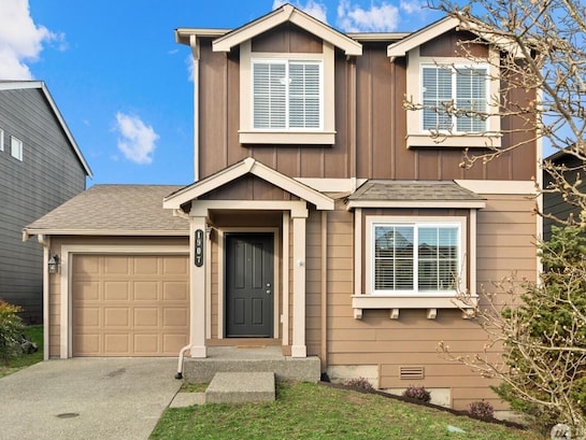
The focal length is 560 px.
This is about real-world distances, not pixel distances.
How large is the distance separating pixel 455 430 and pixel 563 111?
15.7ft

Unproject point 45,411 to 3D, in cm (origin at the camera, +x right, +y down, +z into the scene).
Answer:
(-298, 231, 685)

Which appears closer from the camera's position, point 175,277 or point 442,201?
point 442,201

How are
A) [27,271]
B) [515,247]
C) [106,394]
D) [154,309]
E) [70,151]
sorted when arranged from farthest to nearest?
[70,151] → [27,271] → [154,309] → [515,247] → [106,394]

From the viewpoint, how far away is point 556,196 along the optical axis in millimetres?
10601

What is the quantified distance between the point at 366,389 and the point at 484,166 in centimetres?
390

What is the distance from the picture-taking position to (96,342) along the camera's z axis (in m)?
10.7

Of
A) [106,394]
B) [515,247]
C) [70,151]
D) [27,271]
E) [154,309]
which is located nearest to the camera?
[106,394]

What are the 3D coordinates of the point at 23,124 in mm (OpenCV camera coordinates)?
(-8231, -2921, 17375)

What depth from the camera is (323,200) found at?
8.45 meters

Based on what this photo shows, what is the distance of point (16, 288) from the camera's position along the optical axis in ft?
54.2

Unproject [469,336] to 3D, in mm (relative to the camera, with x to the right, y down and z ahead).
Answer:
(2807, 1848, 8888)

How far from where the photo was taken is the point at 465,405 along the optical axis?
8.82 metres

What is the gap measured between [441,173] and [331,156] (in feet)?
5.96

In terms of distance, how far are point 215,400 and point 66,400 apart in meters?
2.03

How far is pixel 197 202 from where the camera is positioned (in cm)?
841

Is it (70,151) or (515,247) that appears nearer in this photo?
(515,247)

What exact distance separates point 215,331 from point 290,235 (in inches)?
95.4

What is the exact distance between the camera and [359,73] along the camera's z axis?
9117 mm

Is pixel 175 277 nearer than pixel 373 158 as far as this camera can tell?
No

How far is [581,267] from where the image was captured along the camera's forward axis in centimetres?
315

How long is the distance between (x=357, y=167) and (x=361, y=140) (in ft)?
1.45

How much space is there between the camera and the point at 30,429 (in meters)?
6.16
